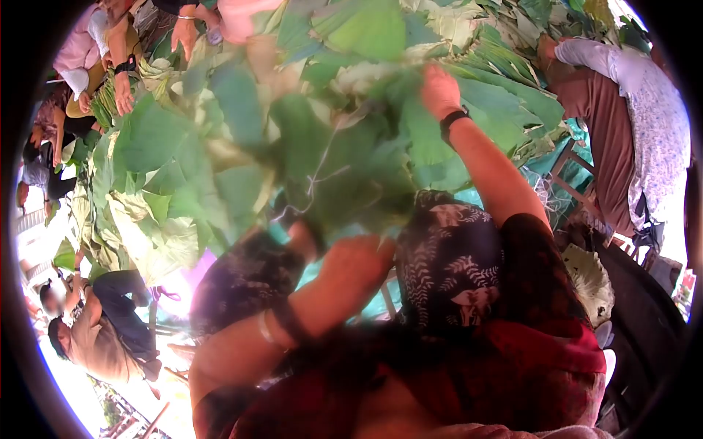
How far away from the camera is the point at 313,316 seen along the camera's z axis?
8.85 inches

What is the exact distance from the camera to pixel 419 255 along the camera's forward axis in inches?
8.85

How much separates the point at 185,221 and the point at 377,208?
2.152ft

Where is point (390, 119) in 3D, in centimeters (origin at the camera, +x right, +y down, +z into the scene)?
(8.2, -26.7, 56.0)

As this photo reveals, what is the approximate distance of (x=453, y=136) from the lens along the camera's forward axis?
1.184ft

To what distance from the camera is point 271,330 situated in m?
0.227

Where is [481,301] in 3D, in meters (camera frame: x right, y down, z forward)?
(0.125, 0.086, 0.196)

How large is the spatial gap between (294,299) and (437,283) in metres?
0.156

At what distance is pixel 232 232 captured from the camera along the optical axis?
65.6 cm

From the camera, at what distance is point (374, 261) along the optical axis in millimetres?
265

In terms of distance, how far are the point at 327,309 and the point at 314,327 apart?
2.8 centimetres

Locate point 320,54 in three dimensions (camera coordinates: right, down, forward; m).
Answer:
(-0.119, -0.495, 0.540)

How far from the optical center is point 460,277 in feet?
0.638

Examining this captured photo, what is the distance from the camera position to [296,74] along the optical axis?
0.547 meters

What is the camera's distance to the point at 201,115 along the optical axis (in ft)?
1.643
